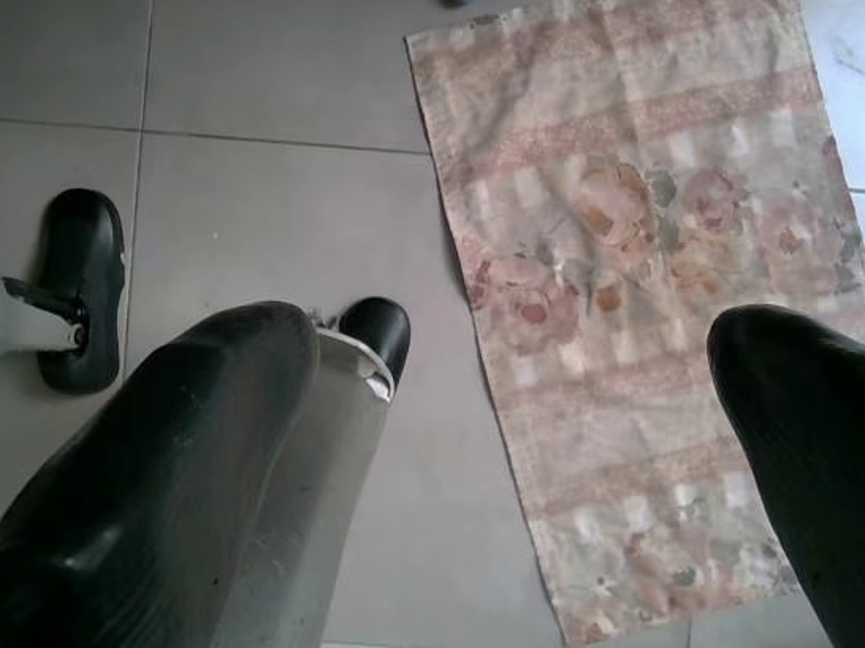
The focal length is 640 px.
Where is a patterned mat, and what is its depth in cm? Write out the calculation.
Pixel: (637, 284)
Edges: (479, 345), (863, 248)
Apparent size = √((863 − 479)² + (345 − 248)²) = 396 px
Real size ≈ 39.9 cm
Depth = focal length × real size ÷ apparent size = 640 × 39.9 ÷ 396 = 64.5 cm
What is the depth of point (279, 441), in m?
0.092
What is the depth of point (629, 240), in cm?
63.3
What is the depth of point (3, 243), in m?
0.626
